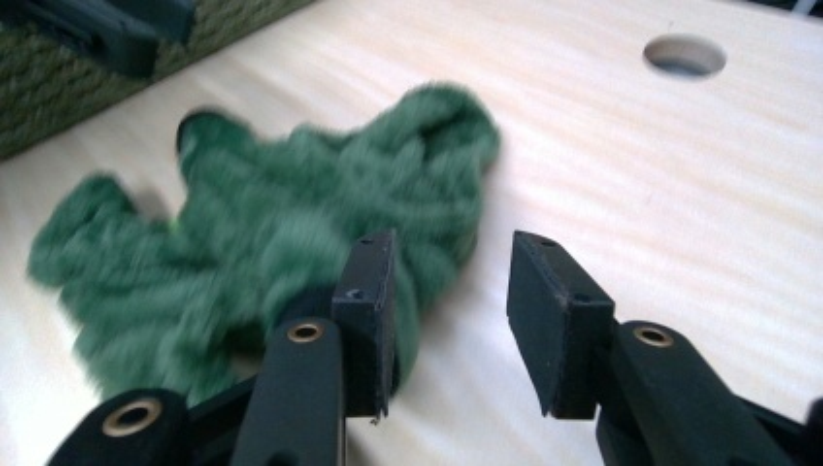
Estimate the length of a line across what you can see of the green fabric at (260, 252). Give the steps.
Actual size: about 21.7 cm
Edge pixels: (33, 279), (476, 228)
Size in pixels = sqrt((476 - 33)^2 + (279 - 228)^2) = 446 px
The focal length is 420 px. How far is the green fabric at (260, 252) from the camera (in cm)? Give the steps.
Distance = focal length * actual size / size in pixels = 420 * 21.7 / 446 = 20.4 cm
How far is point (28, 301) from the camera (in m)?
0.22
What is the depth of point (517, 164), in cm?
24.1
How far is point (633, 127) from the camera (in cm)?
24.7
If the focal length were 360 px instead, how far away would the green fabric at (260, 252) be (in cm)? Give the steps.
Distance = focal length * actual size / size in pixels = 360 * 21.7 / 446 = 17.5 cm
